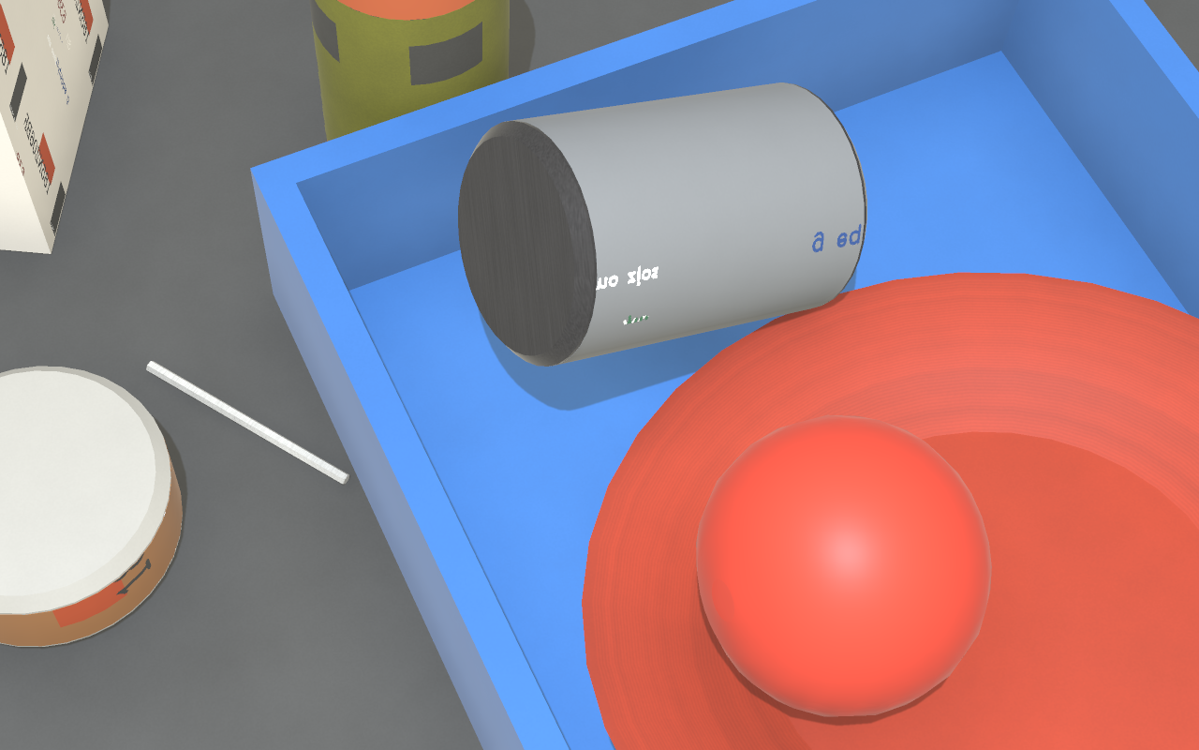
The estimated distance from the can at x=659, y=219 to the surface at x=732, y=658 is 127 mm.
Of the surface at x=842, y=92 and the surface at x=732, y=658, the lower depth value goes to the surface at x=732, y=658.
From the lens, the surface at x=717, y=175 is about 581 mm away.
The can at x=659, y=219 appears at a camera distance of 568 mm.
The distance between the lens and the surface at x=823, y=457 is 524 mm.
